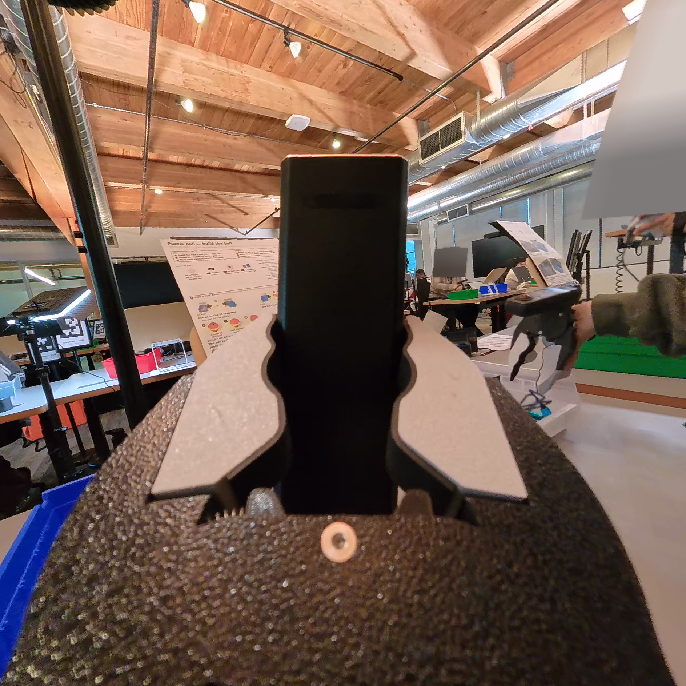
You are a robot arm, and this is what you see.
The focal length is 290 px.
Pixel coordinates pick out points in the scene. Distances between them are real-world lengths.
From the spot at 53,484, how far is the spot at 104,418? Answer: 120 centimeters
What depth does the camera see the spot at 546,153 at? Answer: 488 centimeters
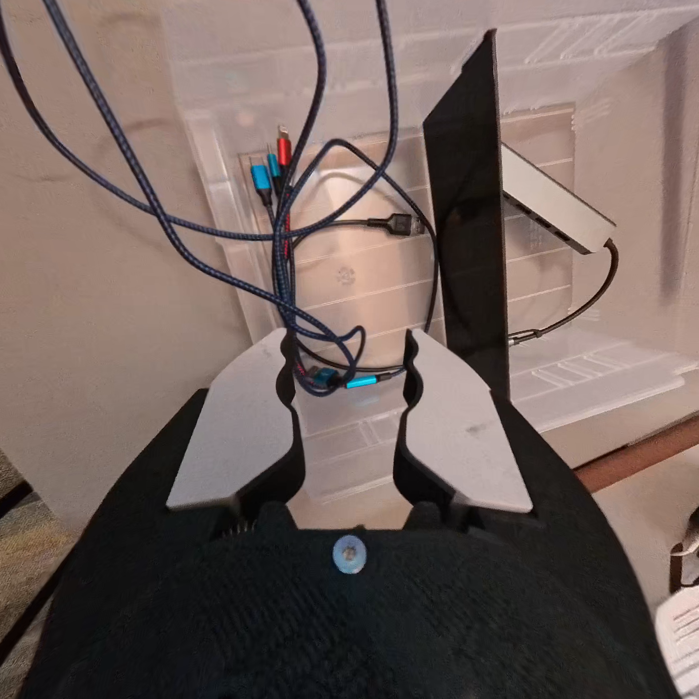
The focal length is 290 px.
From the spot at 234,272, how far is the spot at 23,401? Answer: 18 centimeters
What depth does the camera see the spot at 23,401 at? Answer: 21 centimeters
